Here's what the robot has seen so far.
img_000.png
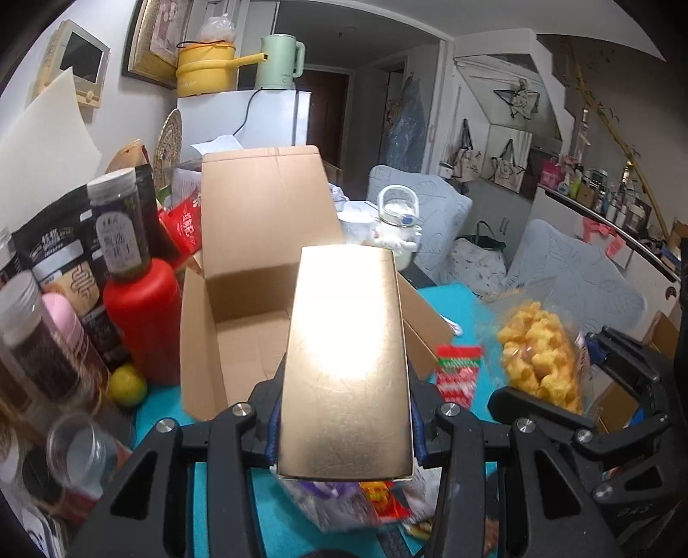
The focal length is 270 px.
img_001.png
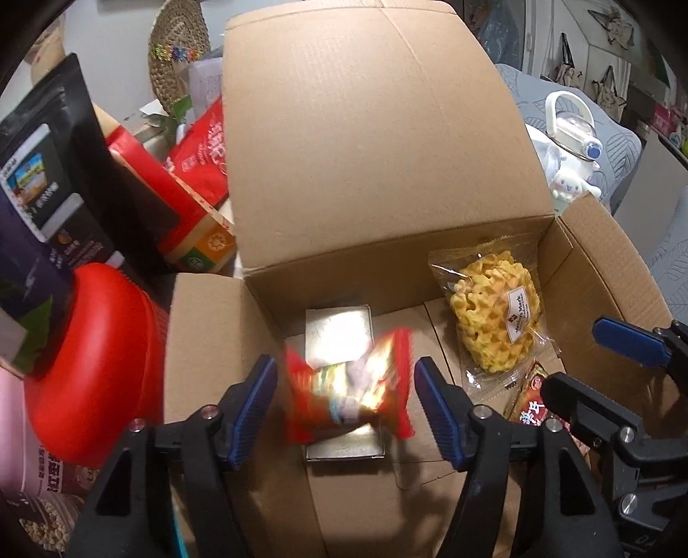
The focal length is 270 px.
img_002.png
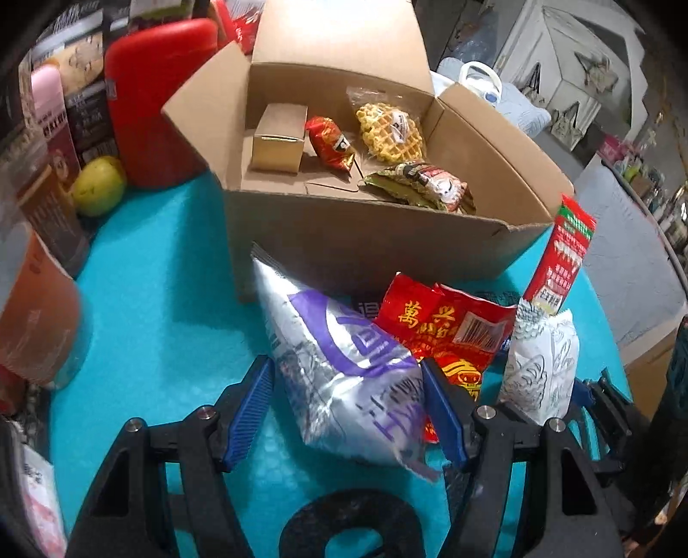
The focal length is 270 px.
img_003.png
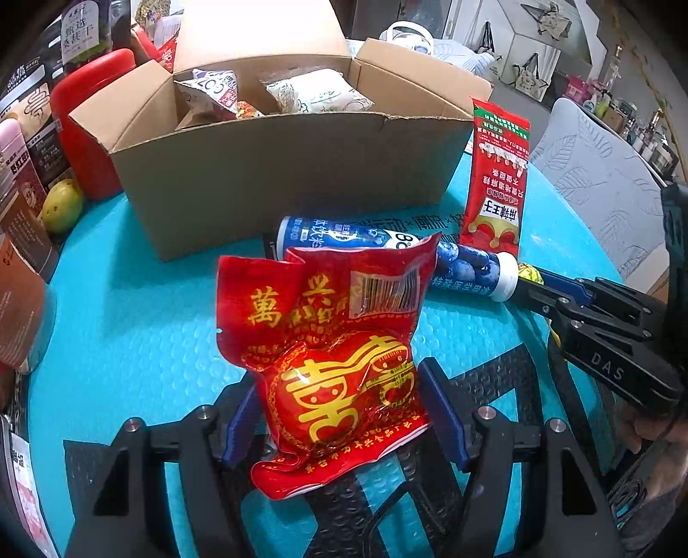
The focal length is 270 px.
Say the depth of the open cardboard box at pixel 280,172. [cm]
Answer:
about 12.7 cm
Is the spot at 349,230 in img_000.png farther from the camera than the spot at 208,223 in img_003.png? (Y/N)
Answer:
Y
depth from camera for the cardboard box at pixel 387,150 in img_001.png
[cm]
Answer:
about 13.9 cm
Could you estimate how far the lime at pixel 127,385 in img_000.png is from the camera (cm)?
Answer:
about 23.0 cm
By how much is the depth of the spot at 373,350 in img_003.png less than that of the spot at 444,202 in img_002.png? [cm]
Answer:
9.9 cm
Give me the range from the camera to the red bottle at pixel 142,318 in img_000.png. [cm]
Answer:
about 21.8 cm
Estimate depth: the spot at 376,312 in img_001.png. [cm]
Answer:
about 20.5 cm
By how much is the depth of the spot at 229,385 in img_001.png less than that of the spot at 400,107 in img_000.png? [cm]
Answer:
176.2 cm
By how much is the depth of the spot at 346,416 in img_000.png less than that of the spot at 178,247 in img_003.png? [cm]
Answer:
6.4 cm
